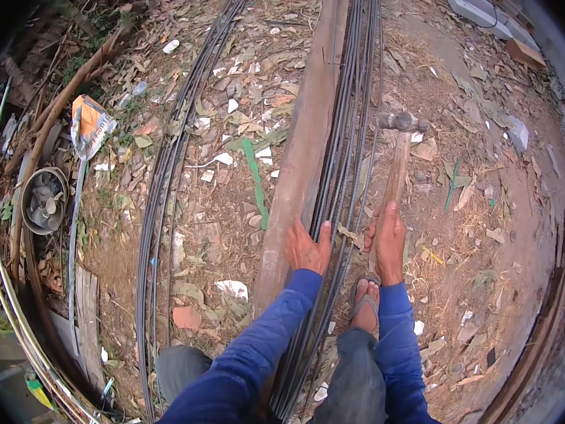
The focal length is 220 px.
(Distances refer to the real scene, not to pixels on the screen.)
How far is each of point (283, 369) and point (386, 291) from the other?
45.9cm

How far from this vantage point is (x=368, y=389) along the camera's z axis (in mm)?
224

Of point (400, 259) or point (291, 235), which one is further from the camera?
point (291, 235)

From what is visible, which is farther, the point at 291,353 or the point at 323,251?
the point at 291,353

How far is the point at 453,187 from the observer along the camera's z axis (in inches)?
22.69

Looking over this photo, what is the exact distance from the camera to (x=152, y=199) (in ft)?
2.283

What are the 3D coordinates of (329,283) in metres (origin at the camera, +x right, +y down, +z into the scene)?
(0.139, 0.211, 0.608)

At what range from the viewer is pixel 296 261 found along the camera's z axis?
1.523 ft

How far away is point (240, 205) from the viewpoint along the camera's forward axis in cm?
68.2

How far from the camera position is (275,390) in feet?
1.839

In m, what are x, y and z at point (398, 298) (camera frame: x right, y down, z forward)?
(0.212, 0.157, 0.334)

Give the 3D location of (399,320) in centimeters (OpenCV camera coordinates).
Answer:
(21.2, 19.4, 31.6)

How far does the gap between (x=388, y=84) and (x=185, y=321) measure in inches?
44.74

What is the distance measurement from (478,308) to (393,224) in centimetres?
66.1

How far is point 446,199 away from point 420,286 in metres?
0.305

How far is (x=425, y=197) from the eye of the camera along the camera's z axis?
1.942 ft

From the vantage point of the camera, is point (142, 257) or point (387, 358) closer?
point (387, 358)

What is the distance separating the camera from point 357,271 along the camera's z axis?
61.5cm

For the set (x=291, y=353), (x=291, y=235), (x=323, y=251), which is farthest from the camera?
(x=291, y=353)

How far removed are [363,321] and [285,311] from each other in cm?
32.1

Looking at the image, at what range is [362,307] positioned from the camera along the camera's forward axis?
0.562 meters

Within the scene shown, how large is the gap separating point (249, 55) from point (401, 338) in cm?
100.4

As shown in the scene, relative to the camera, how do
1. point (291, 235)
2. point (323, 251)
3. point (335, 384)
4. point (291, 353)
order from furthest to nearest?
point (291, 353) > point (291, 235) > point (323, 251) > point (335, 384)
